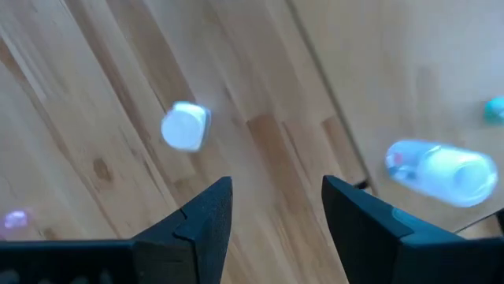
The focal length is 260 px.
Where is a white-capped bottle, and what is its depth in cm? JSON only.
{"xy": [446, 172], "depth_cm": 14.0}
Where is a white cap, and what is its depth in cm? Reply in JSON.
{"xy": [186, 121], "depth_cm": 25.2}
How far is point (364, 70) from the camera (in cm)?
19.2
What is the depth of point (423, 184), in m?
0.155
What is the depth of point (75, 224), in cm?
33.9
